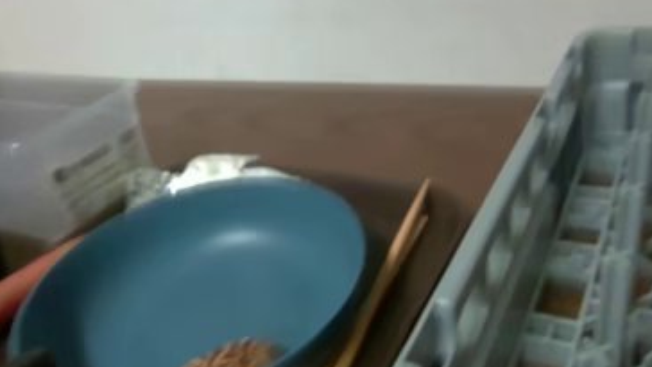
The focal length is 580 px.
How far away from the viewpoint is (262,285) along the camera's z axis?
1.281ft

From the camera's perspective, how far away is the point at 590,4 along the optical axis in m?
0.529

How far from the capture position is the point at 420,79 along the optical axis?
653 millimetres

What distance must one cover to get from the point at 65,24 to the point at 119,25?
0.360 ft

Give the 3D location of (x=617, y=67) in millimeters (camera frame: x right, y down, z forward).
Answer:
(221, -88, 425)

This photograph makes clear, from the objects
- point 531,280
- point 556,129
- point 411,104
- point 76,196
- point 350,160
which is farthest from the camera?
point 411,104

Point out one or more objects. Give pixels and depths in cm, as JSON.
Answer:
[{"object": "sticker", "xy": [94, 160], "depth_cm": 49.6}]

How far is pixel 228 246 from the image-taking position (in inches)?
16.69

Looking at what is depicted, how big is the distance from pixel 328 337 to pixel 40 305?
0.179 metres

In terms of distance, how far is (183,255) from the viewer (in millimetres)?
422

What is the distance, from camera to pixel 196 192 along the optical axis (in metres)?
0.428

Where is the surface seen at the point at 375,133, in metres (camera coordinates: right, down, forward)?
(0.050, -0.049, 0.573)

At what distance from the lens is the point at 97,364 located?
1.162ft

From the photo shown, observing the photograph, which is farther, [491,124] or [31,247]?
[491,124]

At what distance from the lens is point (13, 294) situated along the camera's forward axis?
1.337ft

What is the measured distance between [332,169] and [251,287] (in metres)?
0.167

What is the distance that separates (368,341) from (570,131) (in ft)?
0.651
